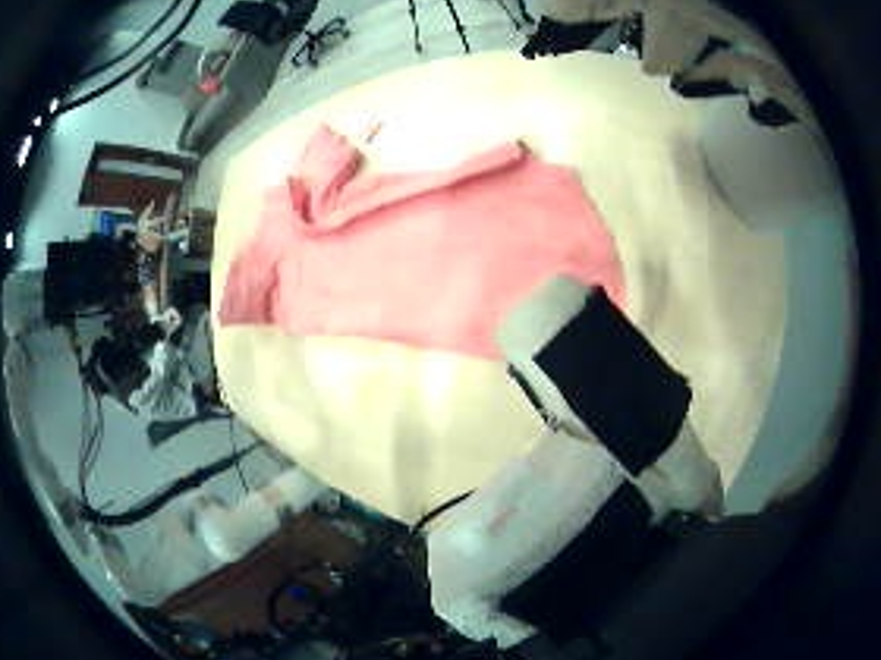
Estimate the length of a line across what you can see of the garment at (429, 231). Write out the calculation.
True size ≈ 19.7 cm
Endpoints: (415, 344), (438, 170)
Apparent size = √((438 − 415)² + (344 − 170)²) = 176 px
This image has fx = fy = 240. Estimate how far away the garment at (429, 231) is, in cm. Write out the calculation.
Distance from the camera = focal length × true size ÷ apparent size = 240 × 19.7 ÷ 176 = 26.9 cm
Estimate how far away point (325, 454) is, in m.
0.386
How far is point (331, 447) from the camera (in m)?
0.376
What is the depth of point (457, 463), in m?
0.279
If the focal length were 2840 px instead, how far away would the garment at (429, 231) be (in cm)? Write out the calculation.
Distance from the camera = focal length × true size ÷ apparent size = 2840 × 19.7 ÷ 176 = 317.9 cm
